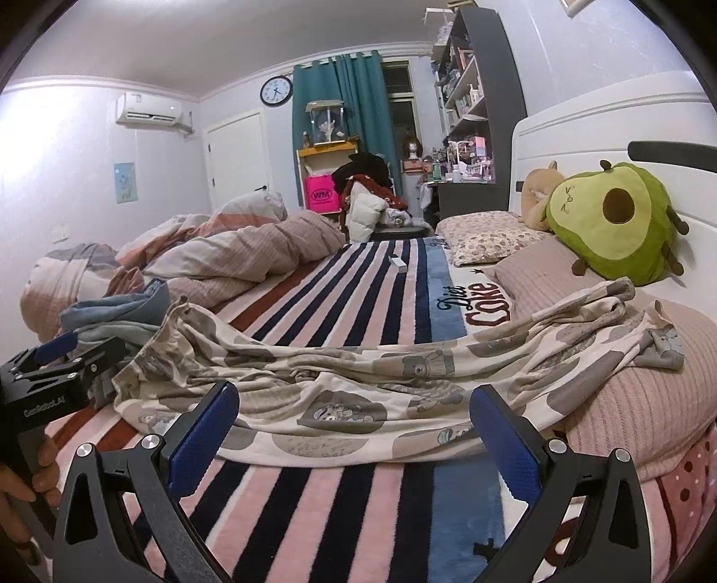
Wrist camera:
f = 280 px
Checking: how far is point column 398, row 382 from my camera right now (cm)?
Close to 36.2 cm.
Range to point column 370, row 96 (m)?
Close to 2.293 m.
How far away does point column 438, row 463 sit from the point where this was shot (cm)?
Close to 24.0 cm.
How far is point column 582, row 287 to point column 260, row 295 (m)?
~0.822 m
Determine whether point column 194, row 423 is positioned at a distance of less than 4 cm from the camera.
No
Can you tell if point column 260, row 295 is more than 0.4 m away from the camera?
Yes
